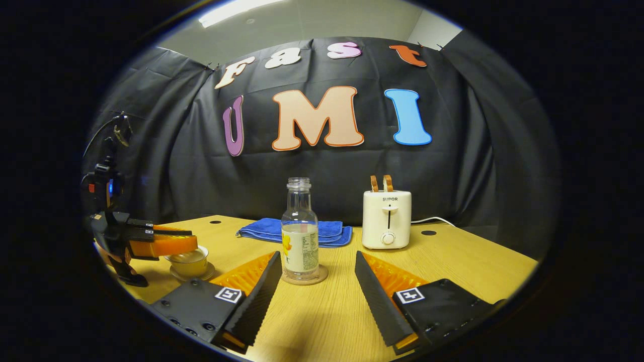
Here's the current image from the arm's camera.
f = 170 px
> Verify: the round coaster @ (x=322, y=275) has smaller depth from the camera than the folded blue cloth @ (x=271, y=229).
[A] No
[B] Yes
[B]
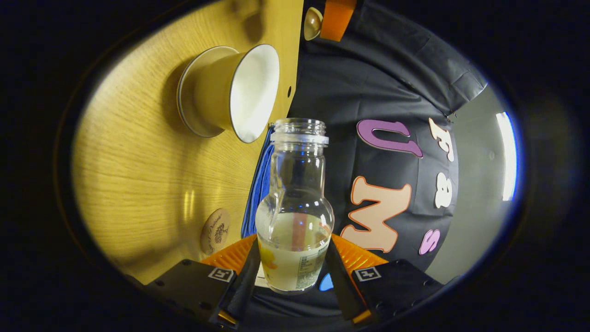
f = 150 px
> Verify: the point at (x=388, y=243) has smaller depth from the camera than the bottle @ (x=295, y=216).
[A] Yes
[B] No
[B]
